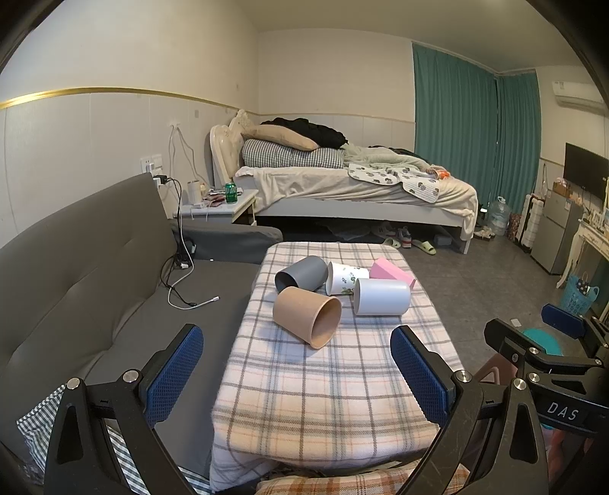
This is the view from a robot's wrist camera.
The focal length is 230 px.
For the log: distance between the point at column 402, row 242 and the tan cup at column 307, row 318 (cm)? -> 169.8 centimetres
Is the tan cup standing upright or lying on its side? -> The tan cup is lying on its side.
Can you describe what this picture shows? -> A bedroom with a grey sofa, an unmade bed and a table covered in plaid cloth with several cups on it, seen between the dark jaws of a gripper.
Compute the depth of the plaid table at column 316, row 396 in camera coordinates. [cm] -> 29.0 centimetres
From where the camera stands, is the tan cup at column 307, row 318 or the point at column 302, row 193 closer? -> the tan cup at column 307, row 318
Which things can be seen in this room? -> There is a sofa, a bed, cups on a cloth-covered table, teal curtains, a small fridge, a screen and an air conditioner.
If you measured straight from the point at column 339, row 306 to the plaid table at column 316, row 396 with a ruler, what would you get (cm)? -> 15.4 centimetres
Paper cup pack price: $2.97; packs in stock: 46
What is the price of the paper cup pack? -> $2.97
